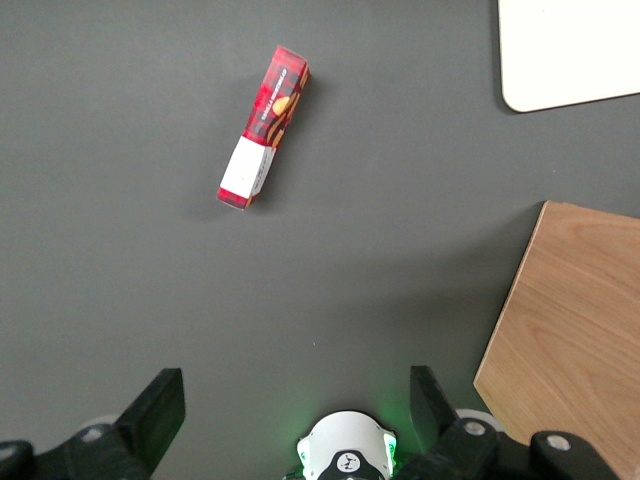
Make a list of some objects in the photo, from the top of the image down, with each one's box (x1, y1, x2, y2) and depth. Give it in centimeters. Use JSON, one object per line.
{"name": "white board", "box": [499, 0, 640, 112], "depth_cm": 56.4}
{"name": "red snack box", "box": [217, 46, 309, 209], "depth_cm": 49.4}

